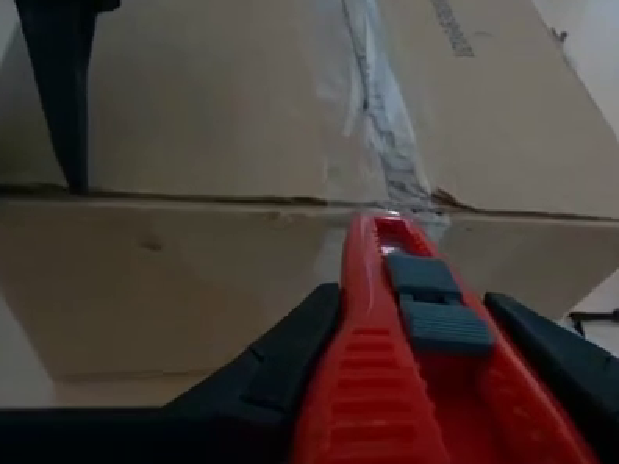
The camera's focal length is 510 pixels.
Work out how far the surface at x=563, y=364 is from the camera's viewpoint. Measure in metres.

0.069

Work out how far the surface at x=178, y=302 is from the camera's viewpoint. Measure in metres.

0.233

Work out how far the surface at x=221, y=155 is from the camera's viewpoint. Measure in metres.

0.193

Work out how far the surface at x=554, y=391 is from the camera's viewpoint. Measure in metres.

0.070

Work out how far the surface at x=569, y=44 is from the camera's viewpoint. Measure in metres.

0.740

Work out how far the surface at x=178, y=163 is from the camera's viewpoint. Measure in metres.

0.187

